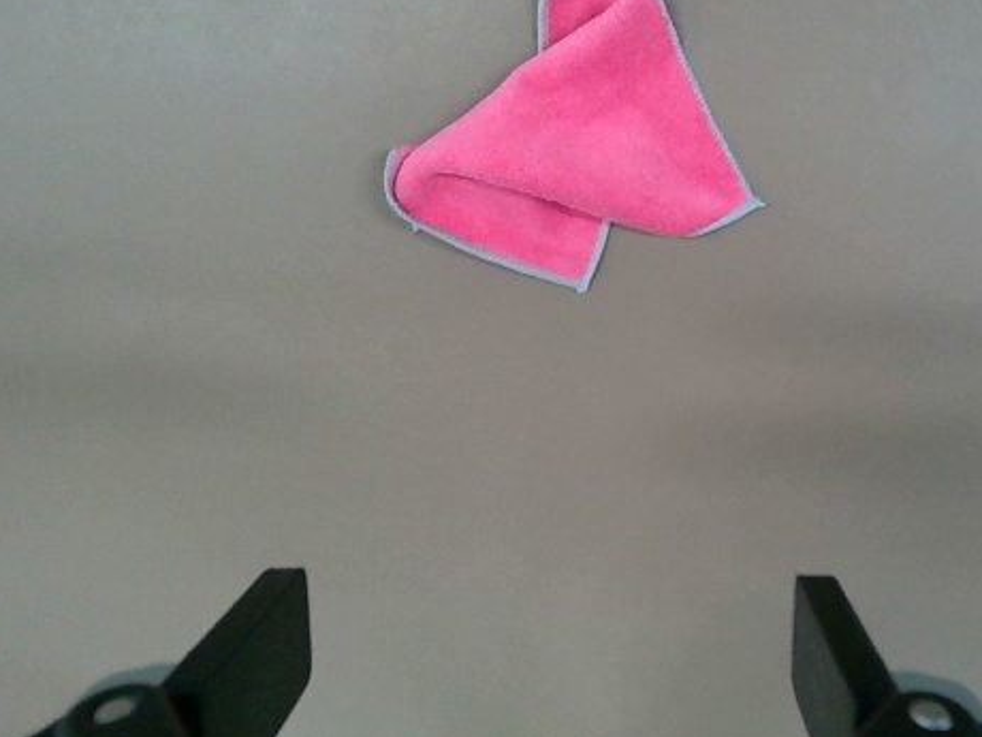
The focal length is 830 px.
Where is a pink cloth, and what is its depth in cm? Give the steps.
Pixel: (596, 135)
Edge pixels: (398, 212), (688, 71)
Apparent span = sqrt((688 - 398)^2 + (212 - 71)^2) = 322 px
True span ≈ 21.1 cm
Depth = focal length * true span / apparent span = 830 * 21.1 / 322 = 54.4 cm
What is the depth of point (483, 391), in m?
0.583
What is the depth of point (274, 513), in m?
0.600
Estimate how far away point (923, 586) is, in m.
0.620
